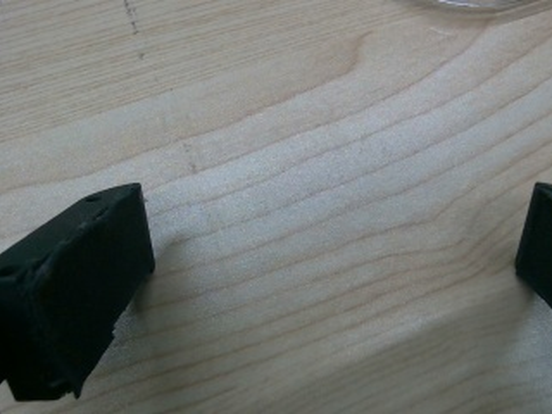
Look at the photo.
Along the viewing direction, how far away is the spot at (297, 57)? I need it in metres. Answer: ~0.121 metres
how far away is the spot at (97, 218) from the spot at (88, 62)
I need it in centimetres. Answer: ~7.8 centimetres
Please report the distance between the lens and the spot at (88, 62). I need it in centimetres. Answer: ~12.5 centimetres
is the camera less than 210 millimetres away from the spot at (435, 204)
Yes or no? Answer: yes
